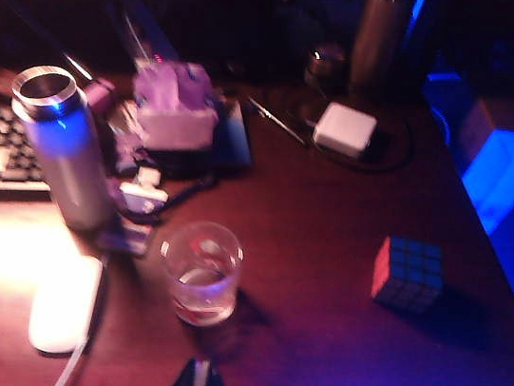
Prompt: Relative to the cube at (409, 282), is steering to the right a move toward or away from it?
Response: Toward.

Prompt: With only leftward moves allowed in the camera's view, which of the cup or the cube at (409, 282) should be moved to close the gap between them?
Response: The cube.

